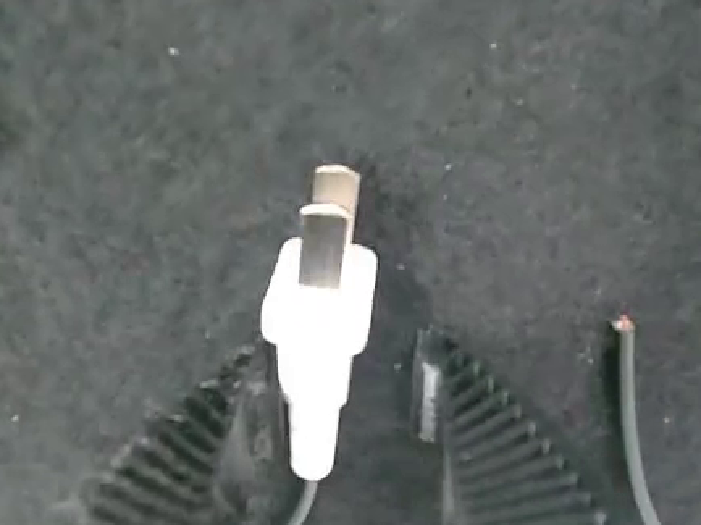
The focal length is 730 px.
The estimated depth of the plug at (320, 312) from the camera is 0.104 m.
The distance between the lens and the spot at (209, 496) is 0.089 m.
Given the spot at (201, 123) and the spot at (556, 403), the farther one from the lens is the spot at (556, 403).
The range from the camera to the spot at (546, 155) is 0.114 m.
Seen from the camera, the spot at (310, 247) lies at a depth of 0.101 m.
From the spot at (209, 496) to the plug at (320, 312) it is 0.029 m.
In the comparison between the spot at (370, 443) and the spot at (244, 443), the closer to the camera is the spot at (244, 443).
